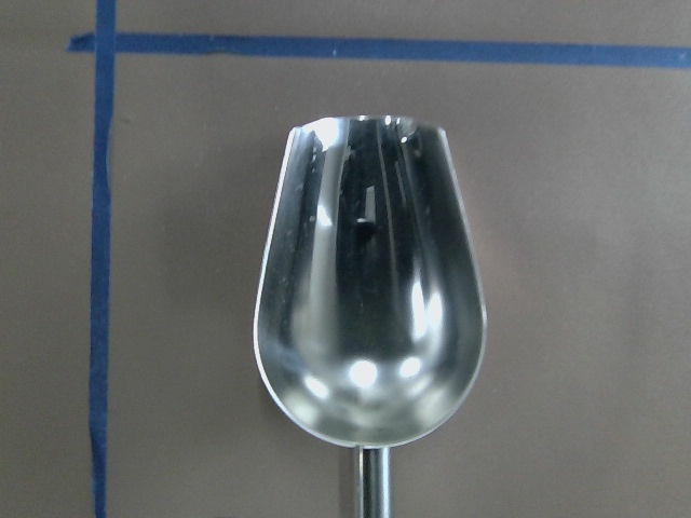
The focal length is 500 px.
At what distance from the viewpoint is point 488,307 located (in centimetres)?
25.1

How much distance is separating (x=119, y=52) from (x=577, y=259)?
250mm

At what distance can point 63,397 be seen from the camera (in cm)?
25.7

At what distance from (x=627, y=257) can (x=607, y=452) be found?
0.329 feet

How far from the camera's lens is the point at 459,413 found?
254 millimetres

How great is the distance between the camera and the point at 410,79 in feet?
0.808

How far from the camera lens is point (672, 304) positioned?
250 mm

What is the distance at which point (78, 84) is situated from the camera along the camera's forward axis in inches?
9.78

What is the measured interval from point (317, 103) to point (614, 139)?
0.486 ft

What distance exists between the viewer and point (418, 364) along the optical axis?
231 mm

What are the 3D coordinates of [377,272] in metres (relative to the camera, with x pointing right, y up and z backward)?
(0.014, -0.007, -0.229)

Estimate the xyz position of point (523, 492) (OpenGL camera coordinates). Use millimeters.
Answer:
(90, -121, -256)

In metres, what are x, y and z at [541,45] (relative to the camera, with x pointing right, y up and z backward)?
(0.096, 0.104, -0.245)

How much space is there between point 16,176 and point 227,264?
0.115 m

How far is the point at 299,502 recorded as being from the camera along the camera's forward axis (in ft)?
0.844

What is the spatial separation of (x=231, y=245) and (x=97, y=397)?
105 mm

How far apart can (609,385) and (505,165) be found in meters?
0.123

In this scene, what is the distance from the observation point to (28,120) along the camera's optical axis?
0.250 m
